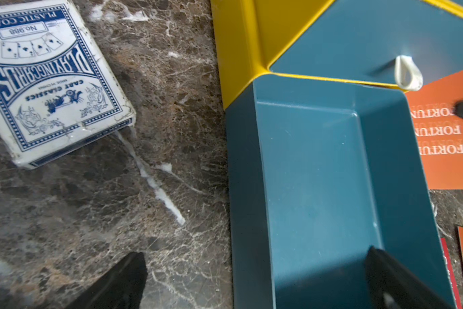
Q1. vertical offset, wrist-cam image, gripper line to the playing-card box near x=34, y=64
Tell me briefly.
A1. Nudge it 5.9 cm up.

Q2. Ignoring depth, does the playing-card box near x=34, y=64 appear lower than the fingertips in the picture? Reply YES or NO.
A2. NO.

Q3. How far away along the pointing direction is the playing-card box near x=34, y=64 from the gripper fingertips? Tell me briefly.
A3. About 7.9 cm.

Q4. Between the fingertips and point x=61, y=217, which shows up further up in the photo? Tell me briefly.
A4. In the photo, point x=61, y=217 appears further up.

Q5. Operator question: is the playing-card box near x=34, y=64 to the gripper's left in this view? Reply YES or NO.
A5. YES.

